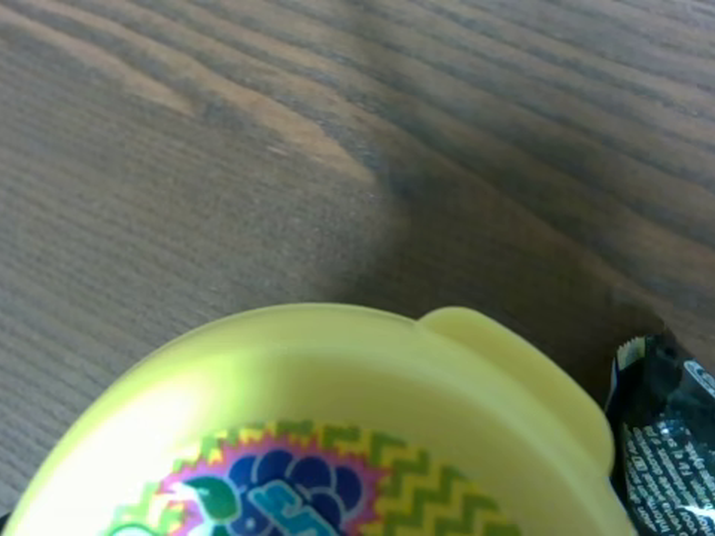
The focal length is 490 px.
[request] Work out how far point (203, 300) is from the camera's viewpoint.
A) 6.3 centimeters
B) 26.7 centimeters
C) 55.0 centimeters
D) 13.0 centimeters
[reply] D) 13.0 centimeters
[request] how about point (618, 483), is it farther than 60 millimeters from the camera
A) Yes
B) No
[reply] A) Yes
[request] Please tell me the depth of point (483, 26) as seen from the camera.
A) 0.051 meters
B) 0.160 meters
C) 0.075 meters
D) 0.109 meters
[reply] B) 0.160 meters
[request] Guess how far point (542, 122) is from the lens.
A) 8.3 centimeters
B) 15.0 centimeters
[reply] B) 15.0 centimeters
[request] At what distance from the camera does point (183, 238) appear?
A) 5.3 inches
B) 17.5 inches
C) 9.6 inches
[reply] A) 5.3 inches
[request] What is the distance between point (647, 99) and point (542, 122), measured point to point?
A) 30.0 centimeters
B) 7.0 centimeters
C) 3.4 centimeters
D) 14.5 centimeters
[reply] C) 3.4 centimeters
